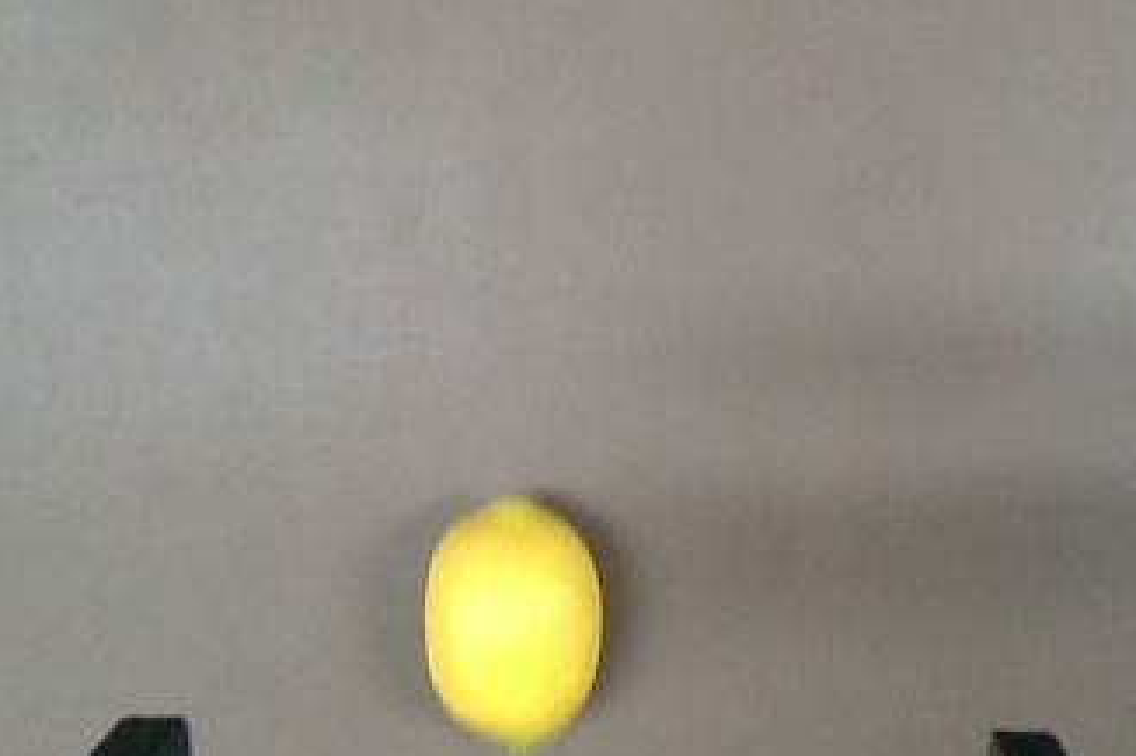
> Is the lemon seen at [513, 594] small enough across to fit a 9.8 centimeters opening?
Yes
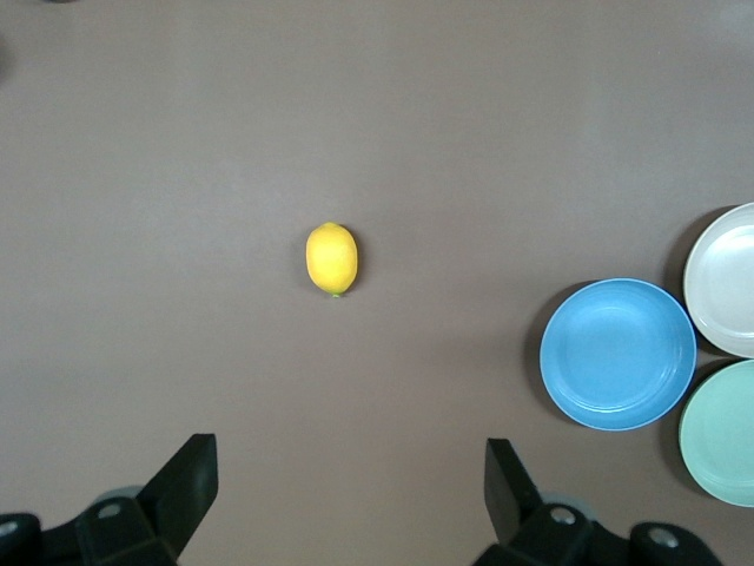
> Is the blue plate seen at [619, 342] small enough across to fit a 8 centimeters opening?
No
